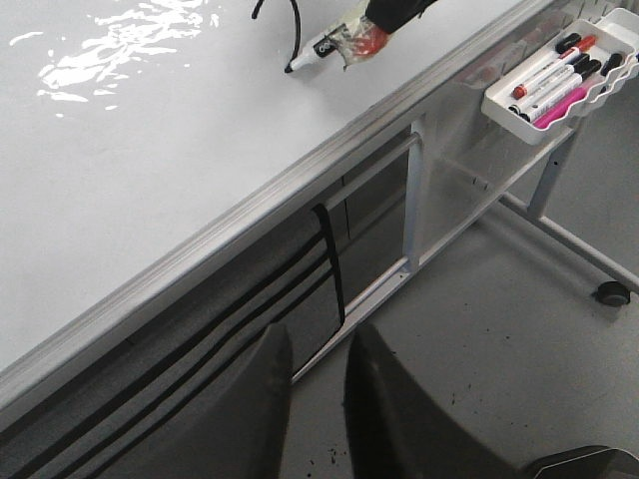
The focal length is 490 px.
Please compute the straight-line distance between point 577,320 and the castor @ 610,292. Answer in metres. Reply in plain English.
A straight line from point 577,320 to the castor @ 610,292 would be 0.096 m long.
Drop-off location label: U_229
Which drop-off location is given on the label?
U_229
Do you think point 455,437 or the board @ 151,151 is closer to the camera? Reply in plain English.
Between point 455,437 and the board @ 151,151, the one that comes first in depth is point 455,437.
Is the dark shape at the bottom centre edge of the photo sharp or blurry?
It is blurry.
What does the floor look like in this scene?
It is a plain grey floor.
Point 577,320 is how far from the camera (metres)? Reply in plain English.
Point 577,320 has a depth from the camera of 1.143 m.
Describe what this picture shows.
A marker is held near the surface of a whiteboard on a metal frame, with a white tray of markers off to the side and a grey floor below.
